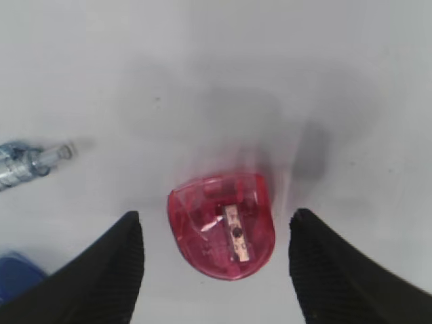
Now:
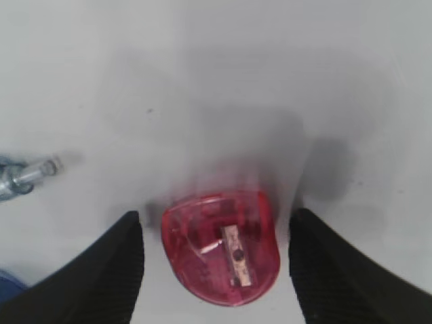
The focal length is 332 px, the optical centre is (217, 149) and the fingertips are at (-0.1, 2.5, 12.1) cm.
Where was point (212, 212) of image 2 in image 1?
[214, 193]
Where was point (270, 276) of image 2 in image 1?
[266, 252]
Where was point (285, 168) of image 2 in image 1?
[279, 151]
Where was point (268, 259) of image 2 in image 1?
[264, 236]
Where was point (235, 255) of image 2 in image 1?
[234, 233]
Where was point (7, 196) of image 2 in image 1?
[25, 178]
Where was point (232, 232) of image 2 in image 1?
[232, 211]
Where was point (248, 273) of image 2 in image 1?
[246, 248]
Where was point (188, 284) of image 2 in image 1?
[192, 258]
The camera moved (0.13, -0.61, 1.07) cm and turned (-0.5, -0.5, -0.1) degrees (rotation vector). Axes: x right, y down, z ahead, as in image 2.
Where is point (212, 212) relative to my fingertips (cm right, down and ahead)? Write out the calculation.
Match in image 1: (214, 193)
Lens distortion: small
With the camera's turn undone = (214, 193) rotated by (0.5, 0.5, 0.1) degrees = (217, 190)
Parallax in y = 190 - 212 = -22 px
Pixels from centre = 190 - 149 = 41 px
Depth = (focal length · move down - pixels from centre · move ahead) / parallax = (332 · (-0.61) - 41 · 1.07) / (-22) = (-202.52 - 43.87) / (-22) = -246.39 / (-22) = 11.2 cm
Right of the camera = (x - centre x) · depth / focal length = (212 - 217) · 11.2 / 332 = -0.2 cm
Down from the camera = (y - centre y) · depth / focal length = (212 - 149) · 11.2 / 332 = 2.1 cm
From the fingertips = (right, down, depth) - fingertips = (-0.2, 2.1, 11.2) - (-0.1, 2.5, 12.1) = (-0.1, -0.4, -0.9) cm
Is that point where the fingertips would close? yes
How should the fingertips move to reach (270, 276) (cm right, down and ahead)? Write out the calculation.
Match in image 1: (266, 252)
Lens distortion: small
With the camera's turn undone = (266, 252) rotated by (0.5, 0.5, 0.1) degrees = (269, 249)
Parallax in y = 249 - 276 = -27 px
Pixels from centre = 249 - 149 = 100 px
Depth = (focal length · move down - pixels from centre · move ahead) / parallax = (332 · (-0.61) - 100 · 1.07) / (-27) = (-202.52 - 107) / (-27) = -309.52 / (-27) = 11.5 cm
Right of the camera = (x - centre x) · depth / focal length = (270 - 217) · 11.5 / 332 = 1.8 cm
Down from the camera = (y - centre y) · depth / focal length = (276 - 149) · 11.5 / 332 = 4.4 cm
From the fingertips = (right, down, depth) - fingertips = (1.8, 4.4, 11.5) - (-0.1, 2.5, 12.1) = (1.9, 1.9, -0.6) cm
Is that point where the fingertips would close? maybe
